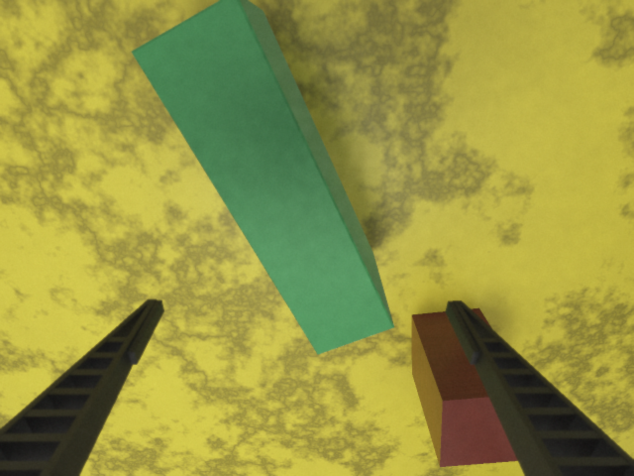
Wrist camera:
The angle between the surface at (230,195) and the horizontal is 0 degrees.
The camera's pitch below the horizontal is 63 degrees.
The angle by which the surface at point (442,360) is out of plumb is 0 degrees.
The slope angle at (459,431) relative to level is 0 degrees.
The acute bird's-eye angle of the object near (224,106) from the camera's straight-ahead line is 24 degrees.
